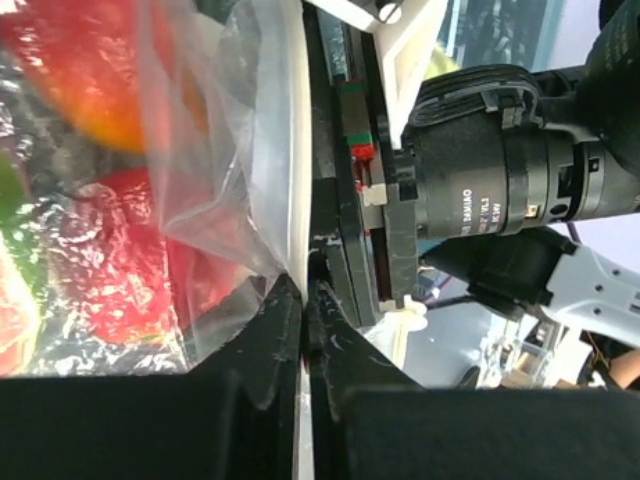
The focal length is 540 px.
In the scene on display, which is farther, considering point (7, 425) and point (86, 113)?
point (86, 113)

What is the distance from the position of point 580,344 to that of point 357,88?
1.45m

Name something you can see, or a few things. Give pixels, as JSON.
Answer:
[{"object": "clear film", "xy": [218, 153]}]

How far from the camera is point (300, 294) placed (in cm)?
12.8

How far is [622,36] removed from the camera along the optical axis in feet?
0.50

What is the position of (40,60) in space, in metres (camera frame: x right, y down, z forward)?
(-0.108, -0.069, 0.203)

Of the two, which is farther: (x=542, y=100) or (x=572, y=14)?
(x=572, y=14)

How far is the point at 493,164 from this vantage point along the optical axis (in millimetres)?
180

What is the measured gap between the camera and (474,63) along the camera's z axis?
519mm

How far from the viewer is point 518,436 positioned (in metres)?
0.03

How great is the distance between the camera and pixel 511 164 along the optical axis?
0.589 feet

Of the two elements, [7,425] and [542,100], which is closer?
[7,425]

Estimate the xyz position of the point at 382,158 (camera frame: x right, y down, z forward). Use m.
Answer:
(0.019, -0.025, 0.166)

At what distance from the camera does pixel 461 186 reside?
0.18 metres

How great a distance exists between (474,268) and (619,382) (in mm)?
1155

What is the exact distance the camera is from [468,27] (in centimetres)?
48.3

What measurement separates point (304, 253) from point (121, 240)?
0.13 metres

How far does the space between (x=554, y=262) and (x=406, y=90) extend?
36.4cm
